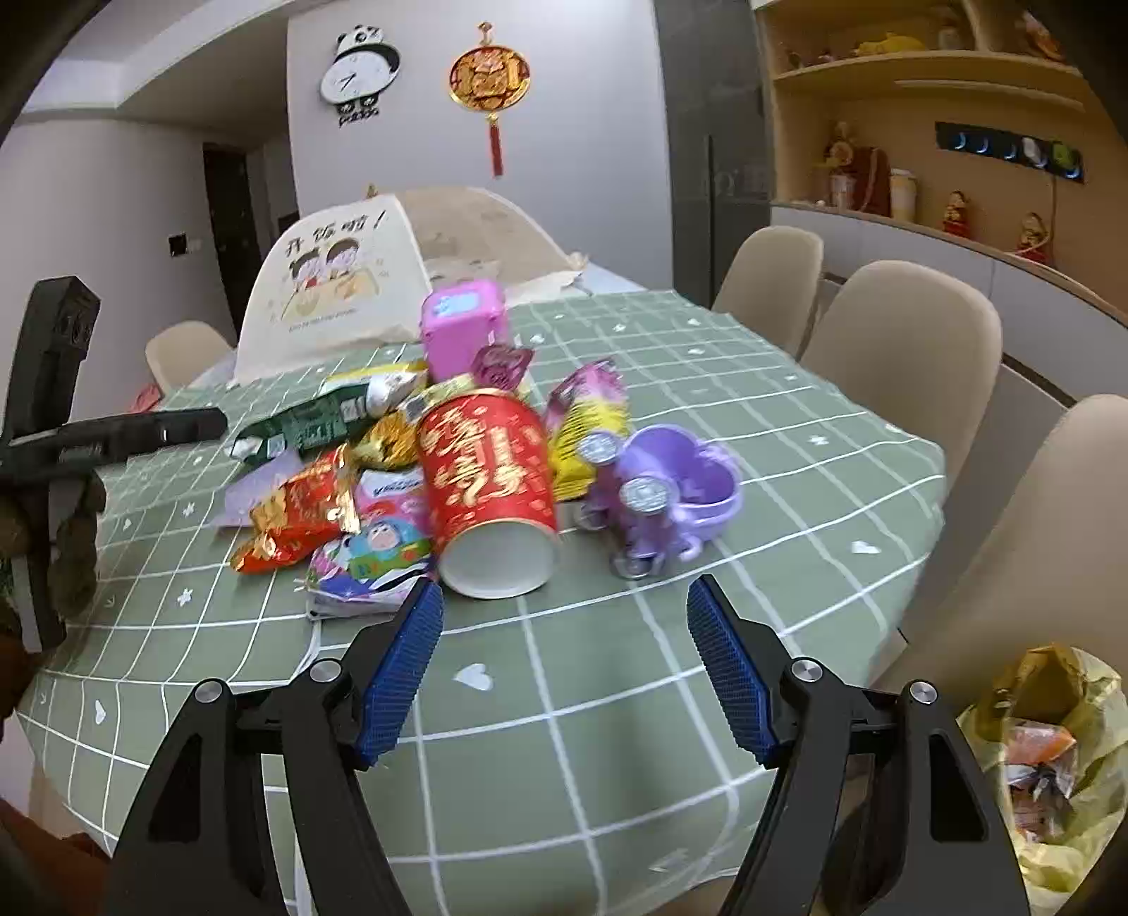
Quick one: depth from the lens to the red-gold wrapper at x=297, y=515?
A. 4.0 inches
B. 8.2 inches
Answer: B
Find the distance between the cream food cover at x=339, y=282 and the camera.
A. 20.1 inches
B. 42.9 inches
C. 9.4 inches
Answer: A
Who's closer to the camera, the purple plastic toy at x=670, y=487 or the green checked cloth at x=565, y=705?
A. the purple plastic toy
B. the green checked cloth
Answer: B
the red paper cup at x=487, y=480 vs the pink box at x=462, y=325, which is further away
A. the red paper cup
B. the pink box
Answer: B
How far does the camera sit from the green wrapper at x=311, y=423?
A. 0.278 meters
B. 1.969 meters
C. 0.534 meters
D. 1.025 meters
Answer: A
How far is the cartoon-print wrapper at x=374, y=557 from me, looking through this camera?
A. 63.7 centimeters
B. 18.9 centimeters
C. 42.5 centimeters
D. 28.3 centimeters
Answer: B
